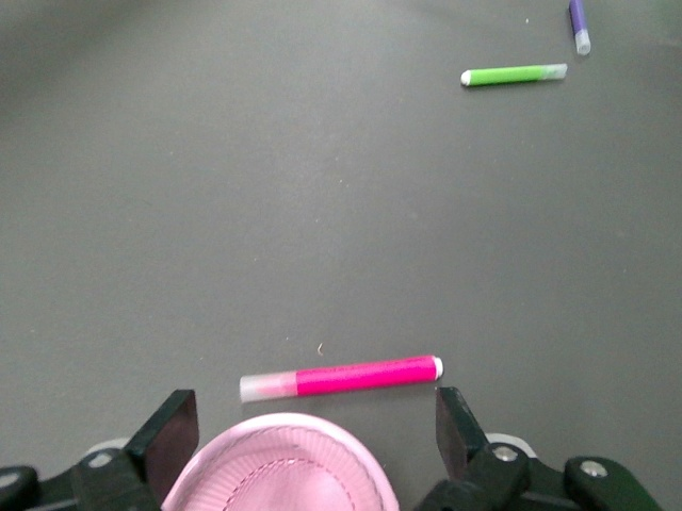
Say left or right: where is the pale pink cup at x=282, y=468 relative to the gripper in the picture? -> left
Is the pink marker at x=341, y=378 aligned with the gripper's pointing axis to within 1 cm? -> nope
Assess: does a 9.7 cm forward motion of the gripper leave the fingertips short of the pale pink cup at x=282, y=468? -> nope
